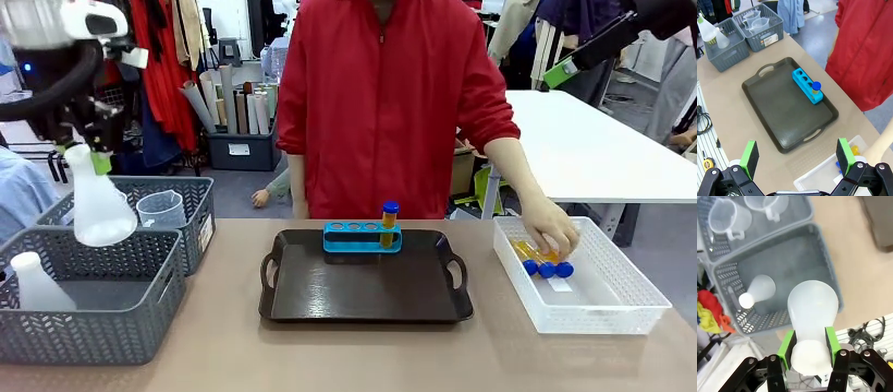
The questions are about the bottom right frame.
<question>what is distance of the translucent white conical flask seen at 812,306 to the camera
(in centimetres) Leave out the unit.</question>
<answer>18.0</answer>
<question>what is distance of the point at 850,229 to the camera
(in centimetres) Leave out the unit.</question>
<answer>39.5</answer>
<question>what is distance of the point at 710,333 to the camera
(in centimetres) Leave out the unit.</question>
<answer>161.2</answer>
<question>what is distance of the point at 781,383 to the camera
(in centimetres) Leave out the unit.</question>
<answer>8.0</answer>
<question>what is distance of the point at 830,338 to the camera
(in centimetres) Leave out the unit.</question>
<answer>12.3</answer>
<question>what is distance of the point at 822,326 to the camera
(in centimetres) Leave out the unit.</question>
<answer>15.0</answer>
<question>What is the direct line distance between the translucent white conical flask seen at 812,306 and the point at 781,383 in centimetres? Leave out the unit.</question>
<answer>11.2</answer>
